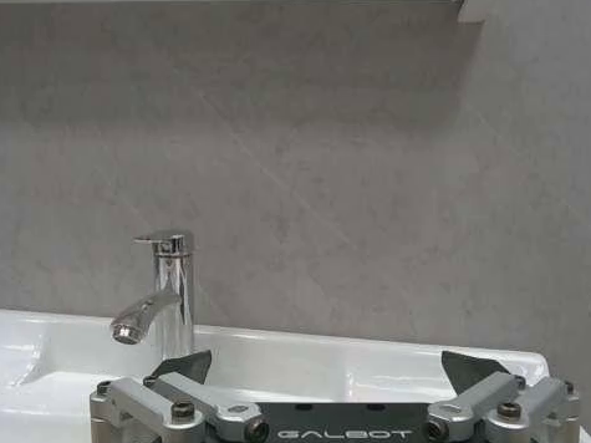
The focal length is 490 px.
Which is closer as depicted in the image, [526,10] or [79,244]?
[526,10]

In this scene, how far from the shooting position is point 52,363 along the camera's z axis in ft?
1.920

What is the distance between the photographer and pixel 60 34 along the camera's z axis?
1.982 feet

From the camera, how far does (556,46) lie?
1.706 ft

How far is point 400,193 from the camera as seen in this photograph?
55.0cm

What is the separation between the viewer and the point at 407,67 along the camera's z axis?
1.784 feet

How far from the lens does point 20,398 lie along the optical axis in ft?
1.720

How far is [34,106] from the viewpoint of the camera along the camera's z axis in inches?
24.17

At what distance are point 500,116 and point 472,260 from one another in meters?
0.162

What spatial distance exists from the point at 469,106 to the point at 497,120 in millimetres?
33

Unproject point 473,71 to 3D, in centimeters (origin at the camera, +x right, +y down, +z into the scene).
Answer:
(19.5, -16.4, 53.4)

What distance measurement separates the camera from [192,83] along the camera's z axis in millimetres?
582

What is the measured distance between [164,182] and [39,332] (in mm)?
245

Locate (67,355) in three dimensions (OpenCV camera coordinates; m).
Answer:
(-0.281, 0.165, 0.587)

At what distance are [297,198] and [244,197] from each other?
2.53 inches

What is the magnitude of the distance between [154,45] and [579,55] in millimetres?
476

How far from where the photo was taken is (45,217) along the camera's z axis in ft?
2.028

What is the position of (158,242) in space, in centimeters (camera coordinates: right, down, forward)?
(-13.7, 2.1, 48.4)

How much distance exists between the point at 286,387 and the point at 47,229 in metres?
0.363

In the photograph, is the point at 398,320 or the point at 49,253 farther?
the point at 49,253

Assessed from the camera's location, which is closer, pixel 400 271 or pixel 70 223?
pixel 400 271
